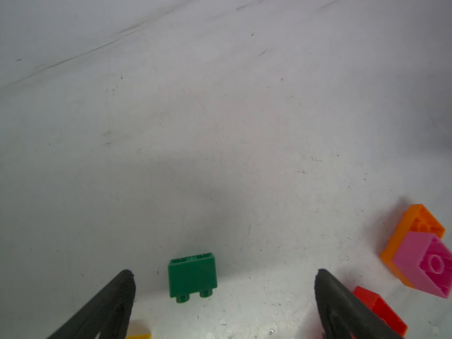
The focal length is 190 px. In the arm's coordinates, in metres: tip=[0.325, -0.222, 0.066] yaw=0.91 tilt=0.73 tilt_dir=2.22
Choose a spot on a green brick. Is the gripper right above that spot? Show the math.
Green brick: pixel (192, 271)
Where the gripper would land: (210, 261)
Gap right in the picture: about -0.012 m
Gap up in the picture: about -0.004 m
Picture right, in the arm's axes = (cos(yaw), sin(yaw)) = (cos(0.91), sin(0.91)) = (0.614, 0.790)
Picture up, in the arm's axes = (-sin(yaw), cos(yaw)) = (-0.790, 0.614)
Move = gap right * picture right + gap up * picture up = -0.012 * (0.614, 0.790) + (-0.004) * (-0.790, 0.614) = (-0.004, -0.012) m
Target = tip + move = (0.325, -0.222) + (-0.004, -0.012) = (0.321, -0.234) m
Distance to move = sqrt((-0.004)^2 + (-0.012)^2) = 0.013 m
Lined up (within 0.02 m)? 0.013 < 0.02, so yes
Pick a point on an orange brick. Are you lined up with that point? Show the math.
Orange brick: pixel (418, 220)
Where the gripper would land: (210, 261)
Gap right in the picture: about 0.195 m
Gap up in the picture: about 0.024 m
Picture right, in the arm's axes = (cos(yaw), sin(yaw)) = (cos(0.91), sin(0.91)) = (0.614, 0.790)
Picture up, in the arm's axes = (-sin(yaw), cos(yaw)) = (-0.790, 0.614)
Move = gap right * picture right + gap up * picture up = 0.195 * (0.614, 0.790) + 0.024 * (-0.790, 0.614) = (0.101, 0.169) m
Target = tip + move = (0.325, -0.222) + (0.101, 0.169) = (0.426, -0.053) m
Distance to move = sqrt(0.101^2 + 0.169^2) = 0.197 m
Lined up (within 0.02 m)? 0.197 >= 0.02, so no
